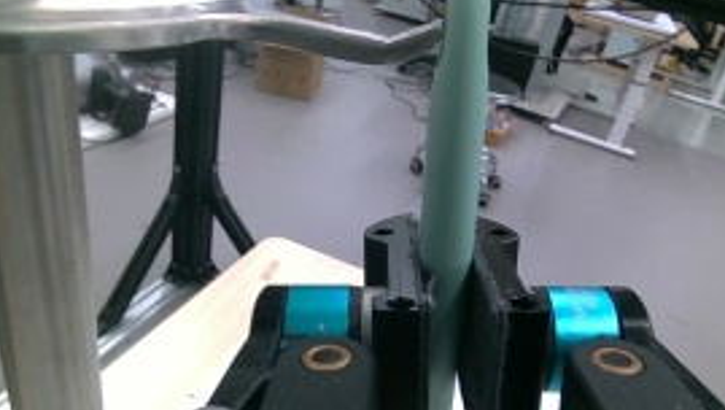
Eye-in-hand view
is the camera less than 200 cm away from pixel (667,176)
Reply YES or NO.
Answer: NO
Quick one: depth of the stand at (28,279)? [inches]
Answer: Looks like 4.5 in.
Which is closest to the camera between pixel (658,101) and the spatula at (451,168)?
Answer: The spatula at (451,168), I think.
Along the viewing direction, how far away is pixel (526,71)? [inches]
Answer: About 131.8 in.
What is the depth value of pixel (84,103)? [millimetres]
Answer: Around 2242 mm.
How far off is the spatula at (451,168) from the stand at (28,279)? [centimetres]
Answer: Roughly 8.4 cm.
